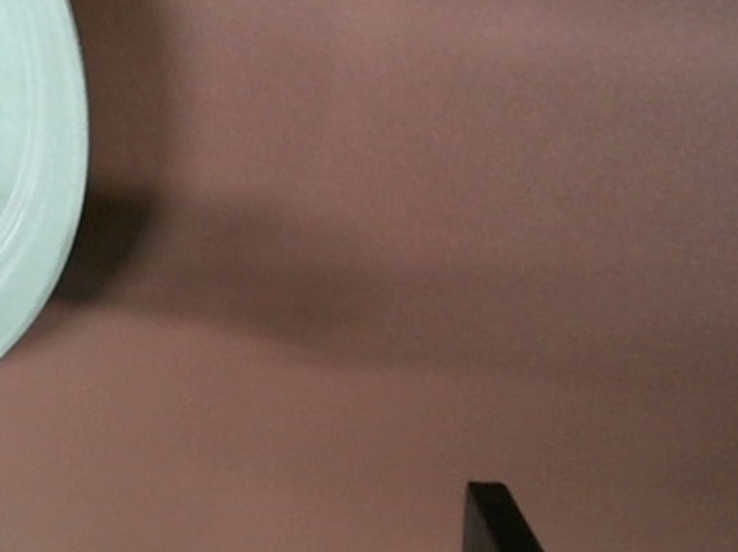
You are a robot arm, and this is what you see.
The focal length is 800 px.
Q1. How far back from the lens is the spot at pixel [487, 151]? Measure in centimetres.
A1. 19.8 centimetres from the camera.

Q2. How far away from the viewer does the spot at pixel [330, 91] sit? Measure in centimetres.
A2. I'd estimate 18.9 centimetres.

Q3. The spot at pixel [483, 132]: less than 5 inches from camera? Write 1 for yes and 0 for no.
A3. 0

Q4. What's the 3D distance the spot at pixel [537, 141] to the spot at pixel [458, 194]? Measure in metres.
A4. Just about 0.023 metres.

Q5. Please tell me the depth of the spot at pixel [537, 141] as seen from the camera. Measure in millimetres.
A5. Estimated at 197 millimetres.

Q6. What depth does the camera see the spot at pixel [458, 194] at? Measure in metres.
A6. That's 0.204 metres.

